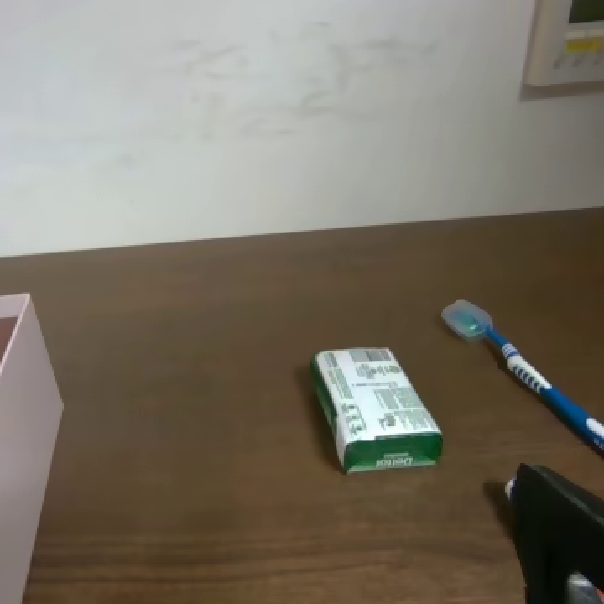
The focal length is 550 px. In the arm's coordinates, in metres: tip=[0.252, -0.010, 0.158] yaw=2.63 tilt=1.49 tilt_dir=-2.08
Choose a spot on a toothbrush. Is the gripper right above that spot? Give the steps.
Toothbrush: pixel (465, 317)
Where the gripper would land: below the image
Gap right in the image ≈ 0.176 m
Gap up in the image ≈ 0.299 m
Image right, in the arm's axes = (cos(yaw), sin(yaw)) = (cos(2.63), sin(2.63)) = (-0.872, 0.490)
Image up, in the arm's axes = (-sin(yaw), cos(yaw)) = (-0.490, -0.872)
Move = gap right × image right + gap up × image up = 0.176 × (-0.872, 0.490) + 0.299 × (-0.490, -0.872) = (-0.300, -0.174) m
Target = tip + move = (0.252, -0.010) + (-0.300, -0.174) = (-0.048, -0.184) m
Length of the move = √((-0.300)² + (-0.174)²) = 0.347 m
Lined up (within 0.02 m)? 0.347 ≥ 0.02, so no
